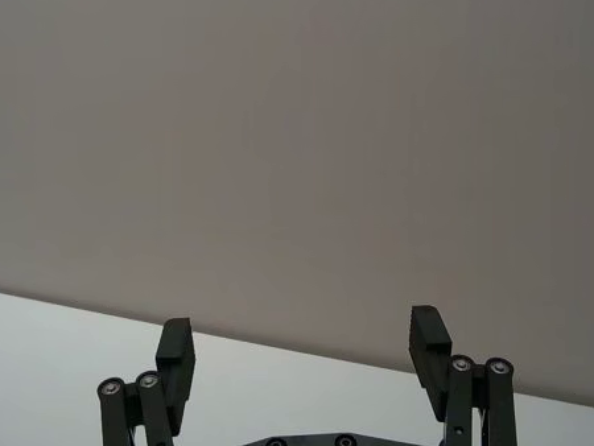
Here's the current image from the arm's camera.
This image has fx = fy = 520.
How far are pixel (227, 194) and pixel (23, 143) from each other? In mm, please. roughly 202 millimetres
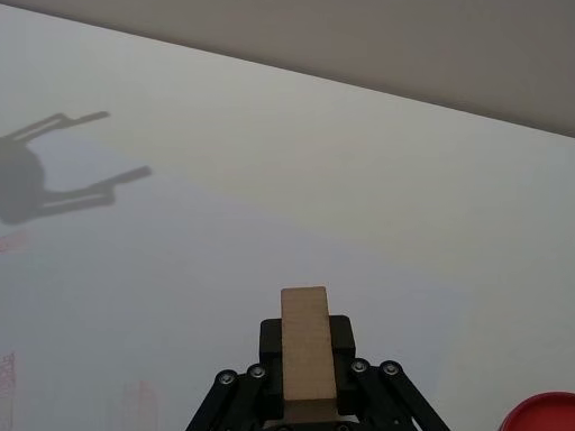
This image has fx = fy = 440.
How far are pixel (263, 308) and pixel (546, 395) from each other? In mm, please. roughly 125 millimetres
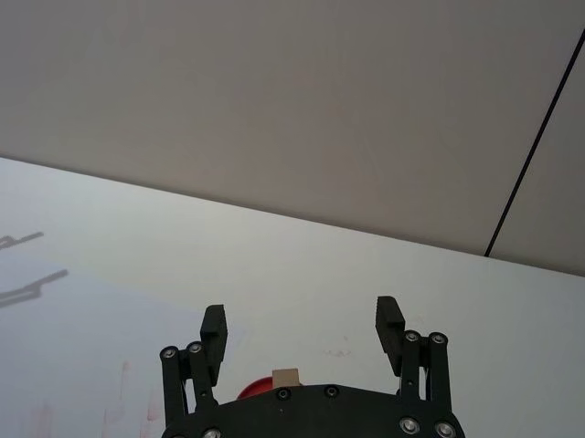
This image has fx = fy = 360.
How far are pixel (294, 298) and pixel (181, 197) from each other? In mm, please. roughly 236 millimetres
